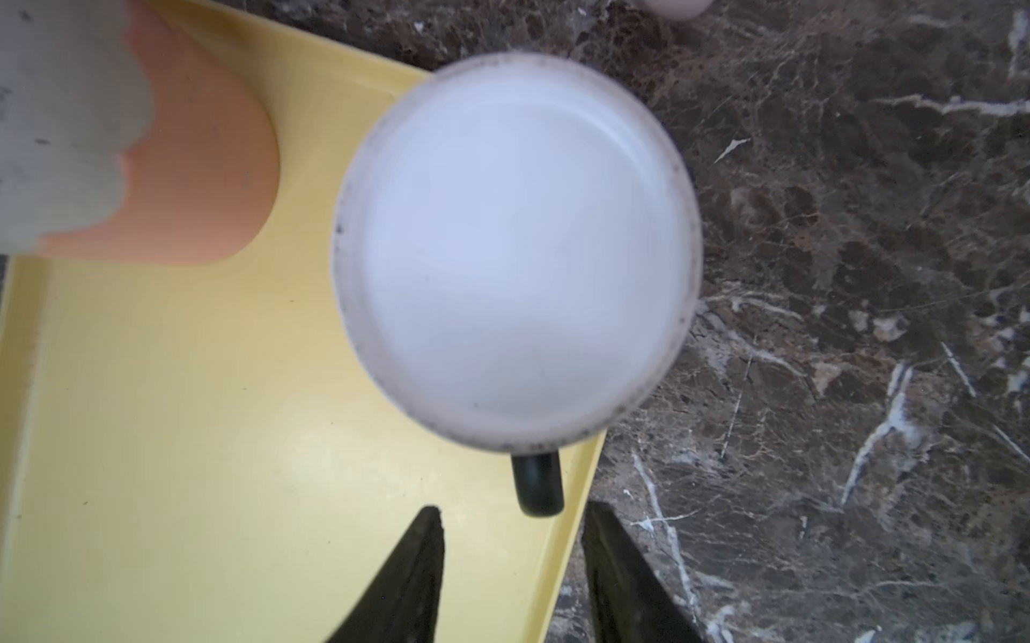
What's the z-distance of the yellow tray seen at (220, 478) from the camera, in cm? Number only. 17.4
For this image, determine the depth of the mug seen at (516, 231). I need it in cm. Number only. 6.5
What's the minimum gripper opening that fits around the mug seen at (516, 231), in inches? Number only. 2.6
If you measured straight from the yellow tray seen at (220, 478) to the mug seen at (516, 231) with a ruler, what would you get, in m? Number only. 0.200
